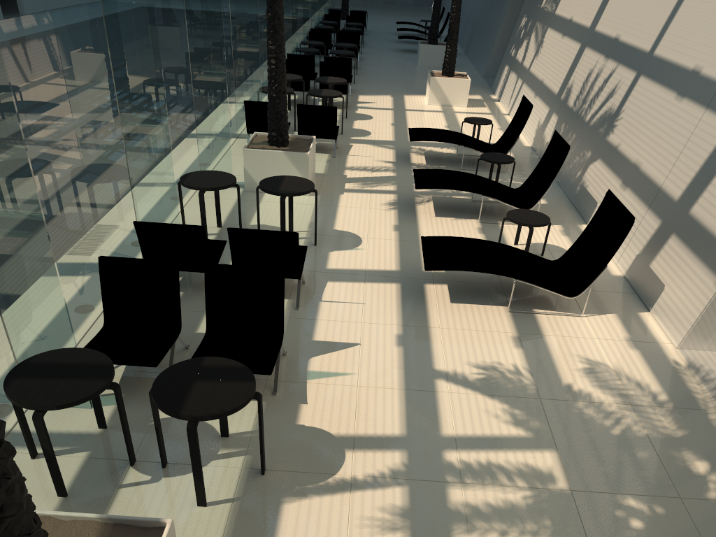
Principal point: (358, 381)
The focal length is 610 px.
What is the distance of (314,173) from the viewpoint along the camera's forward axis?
400 inches

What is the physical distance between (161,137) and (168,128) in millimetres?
125

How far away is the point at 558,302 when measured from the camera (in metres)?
7.02

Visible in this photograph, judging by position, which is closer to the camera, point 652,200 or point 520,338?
point 520,338

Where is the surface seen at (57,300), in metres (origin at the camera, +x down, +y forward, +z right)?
(-0.59, 4.42, -2.18)

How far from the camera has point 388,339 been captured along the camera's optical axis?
6153 millimetres

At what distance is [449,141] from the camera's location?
35.5 feet

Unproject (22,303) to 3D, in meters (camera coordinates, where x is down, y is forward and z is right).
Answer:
(-0.57, 4.45, -2.45)

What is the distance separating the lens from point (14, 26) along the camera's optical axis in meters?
4.43

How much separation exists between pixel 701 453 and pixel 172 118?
23.9 feet

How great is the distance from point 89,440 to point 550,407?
3.84 meters

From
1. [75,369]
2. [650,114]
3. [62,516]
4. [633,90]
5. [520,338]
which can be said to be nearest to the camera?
[62,516]

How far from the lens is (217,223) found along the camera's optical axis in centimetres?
821

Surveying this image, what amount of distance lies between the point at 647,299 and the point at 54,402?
20.5 ft

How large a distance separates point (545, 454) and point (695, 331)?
2.57 metres

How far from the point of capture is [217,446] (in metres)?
4.73

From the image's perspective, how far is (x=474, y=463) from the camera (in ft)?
15.5

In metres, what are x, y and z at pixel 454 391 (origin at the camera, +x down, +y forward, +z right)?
(0.09, 5.49, 0.87)

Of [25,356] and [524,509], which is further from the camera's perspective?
[25,356]

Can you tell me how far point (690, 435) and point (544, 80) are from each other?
10.4m

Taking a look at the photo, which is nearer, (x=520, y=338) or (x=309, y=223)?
(x=520, y=338)

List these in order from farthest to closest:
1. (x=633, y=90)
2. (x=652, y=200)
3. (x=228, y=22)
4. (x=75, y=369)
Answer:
(x=228, y=22) → (x=633, y=90) → (x=652, y=200) → (x=75, y=369)

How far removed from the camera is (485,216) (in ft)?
30.0
